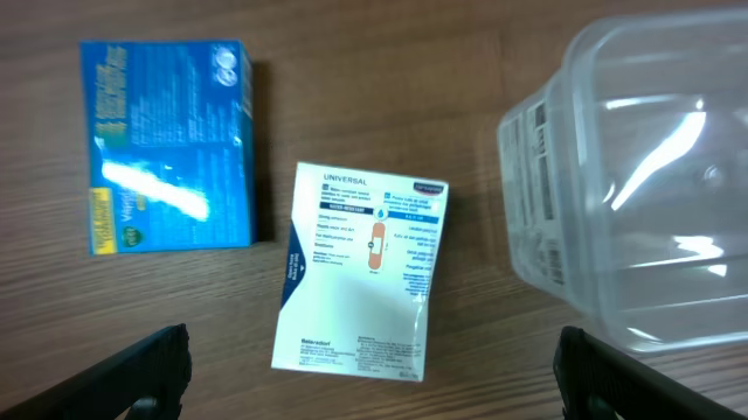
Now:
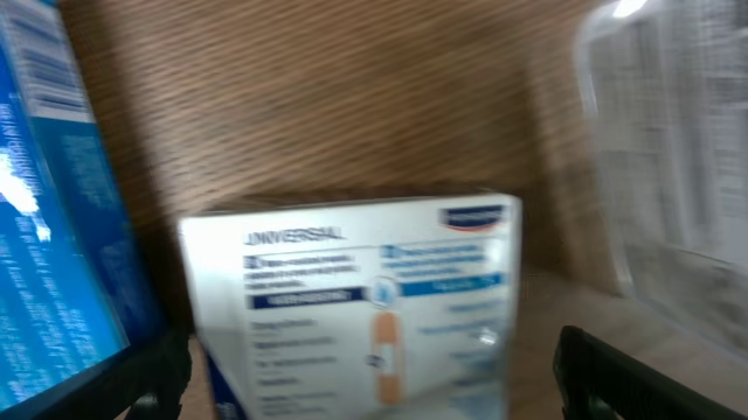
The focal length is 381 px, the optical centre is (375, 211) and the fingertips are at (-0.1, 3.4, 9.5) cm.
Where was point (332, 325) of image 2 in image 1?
[355, 223]
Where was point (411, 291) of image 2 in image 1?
[394, 215]
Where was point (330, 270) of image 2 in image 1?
[360, 198]
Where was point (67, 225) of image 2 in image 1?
[241, 161]
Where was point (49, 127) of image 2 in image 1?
[244, 116]
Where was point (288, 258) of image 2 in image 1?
[342, 188]
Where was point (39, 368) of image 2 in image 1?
[209, 222]
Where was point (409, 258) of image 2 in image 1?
[396, 200]
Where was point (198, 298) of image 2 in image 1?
[296, 197]
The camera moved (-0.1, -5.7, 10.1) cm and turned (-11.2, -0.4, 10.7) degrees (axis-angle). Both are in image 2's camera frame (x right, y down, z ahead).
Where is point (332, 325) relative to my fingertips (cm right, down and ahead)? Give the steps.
Same point in image 1: (355, 223)
Lens distortion: small
Without the rotation = (355, 223) rotated by (11.2, 0.4, -10.7) degrees = (353, 152)
Shift in y = 152 - 325 = -173 px
Pixels from centre = 152 - 211 = -59 px
Depth = (focal length * move down - pixels from centre * move ahead) / shift = (381 * (-5.7) - (-59) * 10.1) / (-173) = (-2171.7 - (-595.9)) / (-173) = -1575.8 / (-173) = 9.1 cm
Right of the camera = (x - centre x) * depth / focal length = (332 - 375) * 9.1 / 381 = -1.0 cm
Down from the camera = (y - centre y) * depth / focal length = (325 - 211) * 9.1 / 381 = 2.7 cm
Offset = (right, down, depth) - fingertips = (-1.0, 2.7, 9.1) - (-0.1, 3.4, 9.5) = (-0.9, -0.7, -0.4) cm
Would the fingertips close on that exact spot? yes
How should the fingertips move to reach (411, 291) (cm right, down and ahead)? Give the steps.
Same point in image 1: (394, 215)
Lens distortion: small
Without the rotation = (394, 215) rotated by (11.2, 0.4, -10.7) degrees = (390, 136)
Shift in y = 136 - 291 = -155 px
Pixels from centre = 136 - 211 = -75 px
Depth = (focal length * move down - pixels from centre * move ahead) / shift = (381 * (-5.7) - (-75) * 10.1) / (-155) = (-2171.7 - (-757.5)) / (-155) = -1414.2 / (-155) = 9.1 cm
Right of the camera = (x - centre x) * depth / focal length = (411 - 375) * 9.1 / 381 = 0.9 cm
Down from the camera = (y - centre y) * depth / focal length = (291 - 211) * 9.1 / 381 = 1.9 cm
Offset = (right, down, depth) - fingertips = (0.9, 1.9, 9.1) - (-0.1, 3.4, 9.5) = (1.0, -1.5, -0.4) cm
Would the fingertips close on that exact spot? maybe
